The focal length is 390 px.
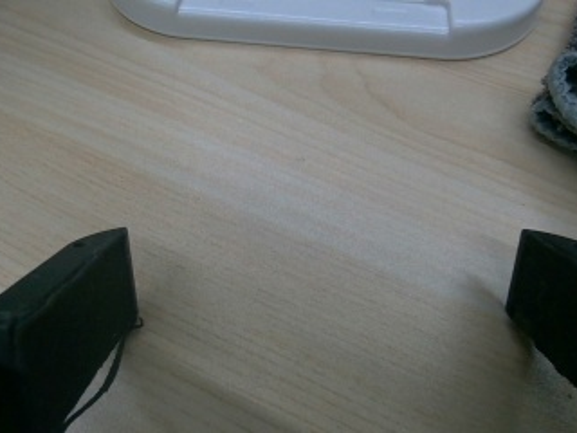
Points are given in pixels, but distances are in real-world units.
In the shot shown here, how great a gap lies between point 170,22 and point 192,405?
0.12 meters

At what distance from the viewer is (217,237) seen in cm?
10.7

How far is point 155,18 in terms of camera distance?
0.14 meters

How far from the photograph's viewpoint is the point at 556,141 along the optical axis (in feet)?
0.38

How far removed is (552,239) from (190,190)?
9.0 centimetres

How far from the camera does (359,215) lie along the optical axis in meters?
0.11

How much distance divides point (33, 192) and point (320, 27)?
4.14 inches

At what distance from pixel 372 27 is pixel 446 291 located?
8.9cm

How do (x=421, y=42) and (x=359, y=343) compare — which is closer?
(x=359, y=343)

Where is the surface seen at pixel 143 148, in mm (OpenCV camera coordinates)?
(-45, -21, 120)

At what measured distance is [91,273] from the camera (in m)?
0.07

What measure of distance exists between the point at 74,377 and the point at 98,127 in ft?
0.28

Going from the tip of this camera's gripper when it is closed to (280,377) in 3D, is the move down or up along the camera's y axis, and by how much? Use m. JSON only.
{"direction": "down", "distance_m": 0.029}

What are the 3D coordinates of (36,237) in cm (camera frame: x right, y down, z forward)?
(-6.9, 0.6, 10.7)

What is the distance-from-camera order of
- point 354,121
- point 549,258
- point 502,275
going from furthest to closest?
point 354,121 → point 502,275 → point 549,258

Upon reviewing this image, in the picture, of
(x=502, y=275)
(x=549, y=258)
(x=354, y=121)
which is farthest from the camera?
(x=354, y=121)

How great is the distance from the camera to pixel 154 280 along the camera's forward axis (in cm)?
10.1

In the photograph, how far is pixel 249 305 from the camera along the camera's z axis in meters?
0.10

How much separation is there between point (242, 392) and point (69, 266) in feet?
0.16

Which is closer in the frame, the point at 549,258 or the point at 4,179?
the point at 549,258

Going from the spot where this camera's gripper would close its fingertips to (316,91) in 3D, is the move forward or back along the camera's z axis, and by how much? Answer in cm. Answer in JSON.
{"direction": "forward", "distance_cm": 1.9}

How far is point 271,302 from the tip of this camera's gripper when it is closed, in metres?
0.02

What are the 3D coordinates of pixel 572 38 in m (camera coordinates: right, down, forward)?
(0.097, -0.061, 0.134)

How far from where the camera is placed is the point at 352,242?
0.348 feet

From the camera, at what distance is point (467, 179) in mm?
115

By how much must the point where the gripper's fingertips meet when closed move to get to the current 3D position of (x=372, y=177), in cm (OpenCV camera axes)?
(1.7, -2.0, 0.3)
